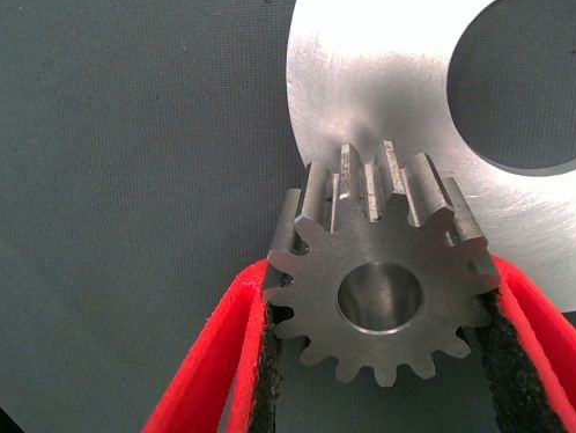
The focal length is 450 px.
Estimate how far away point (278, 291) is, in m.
0.079
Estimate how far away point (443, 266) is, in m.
0.076
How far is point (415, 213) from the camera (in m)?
0.078
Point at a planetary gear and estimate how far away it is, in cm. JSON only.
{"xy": [363, 224], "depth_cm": 7.5}
